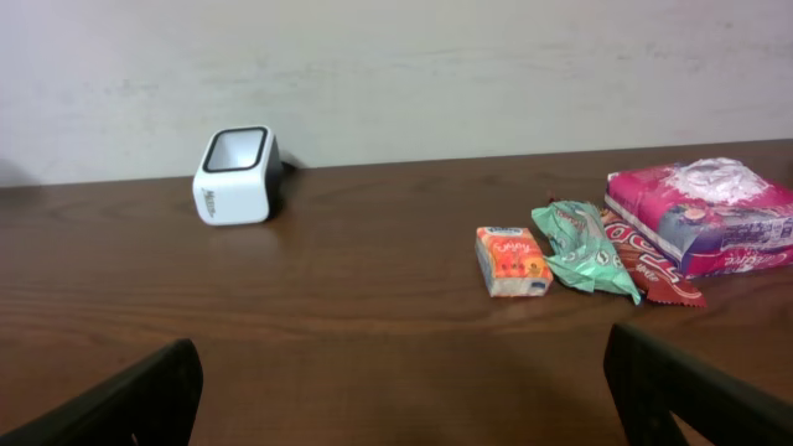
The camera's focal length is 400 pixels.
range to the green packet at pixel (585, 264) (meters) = 0.334
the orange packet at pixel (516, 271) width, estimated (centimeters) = 5.5
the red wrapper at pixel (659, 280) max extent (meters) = 0.104
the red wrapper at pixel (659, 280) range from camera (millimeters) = 323
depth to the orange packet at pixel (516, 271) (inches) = 13.3
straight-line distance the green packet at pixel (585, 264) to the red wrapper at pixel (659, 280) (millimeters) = 58
